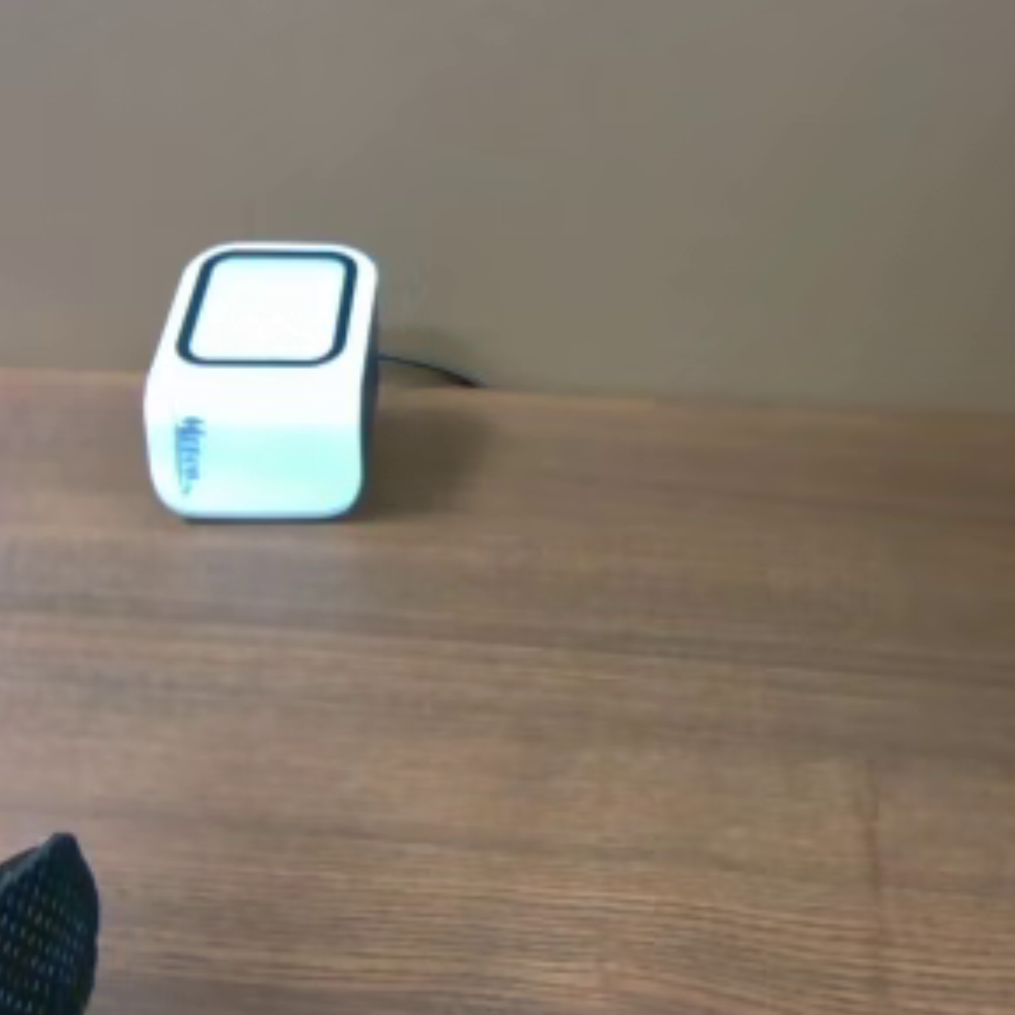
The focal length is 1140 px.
Input: Before I do anything, I need to know how wide the white scanner at <260, 372> is. Use a full sentence.
Output: The white scanner at <260, 372> measures 9.3 centimetres across.
Input: How far does the white scanner at <260, 372> lie from the point of view of this shot? Use a full sentence.
Output: Judging by eye, the white scanner at <260, 372> is 48.0 centimetres from the camera.
